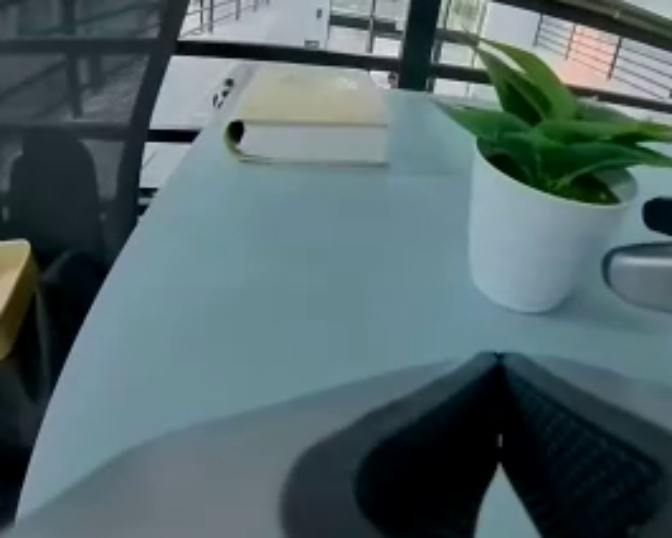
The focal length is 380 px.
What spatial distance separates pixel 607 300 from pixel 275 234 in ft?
0.811

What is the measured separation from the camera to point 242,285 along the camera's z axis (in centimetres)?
25.7

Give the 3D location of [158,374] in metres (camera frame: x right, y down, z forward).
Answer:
(-0.091, 0.055, 0.208)

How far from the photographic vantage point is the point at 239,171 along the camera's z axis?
1.198 ft

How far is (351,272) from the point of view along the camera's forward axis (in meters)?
0.266

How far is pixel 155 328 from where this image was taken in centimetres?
22.9

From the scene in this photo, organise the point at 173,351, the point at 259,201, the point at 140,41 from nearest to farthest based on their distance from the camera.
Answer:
the point at 173,351
the point at 259,201
the point at 140,41

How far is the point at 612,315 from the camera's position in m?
0.221

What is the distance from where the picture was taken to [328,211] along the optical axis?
31.8 cm

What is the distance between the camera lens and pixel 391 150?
415 millimetres

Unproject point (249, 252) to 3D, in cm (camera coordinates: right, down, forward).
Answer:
(-5.9, -1.0, 28.1)

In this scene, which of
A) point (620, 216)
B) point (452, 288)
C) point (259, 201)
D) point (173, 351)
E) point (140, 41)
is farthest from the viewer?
point (140, 41)

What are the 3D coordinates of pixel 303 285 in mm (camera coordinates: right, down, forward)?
(-21, 10, 257)

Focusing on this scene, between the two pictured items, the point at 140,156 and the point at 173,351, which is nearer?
the point at 173,351

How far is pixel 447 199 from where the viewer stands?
1.115 ft

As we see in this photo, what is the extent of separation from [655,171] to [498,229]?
1.455ft

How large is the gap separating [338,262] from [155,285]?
0.117m

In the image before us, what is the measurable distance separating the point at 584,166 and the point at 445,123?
1.188 ft

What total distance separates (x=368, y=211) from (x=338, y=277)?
0.269 ft

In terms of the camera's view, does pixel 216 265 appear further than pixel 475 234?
Yes

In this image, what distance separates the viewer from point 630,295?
142mm

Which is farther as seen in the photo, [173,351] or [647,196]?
[647,196]

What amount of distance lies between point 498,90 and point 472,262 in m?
0.114
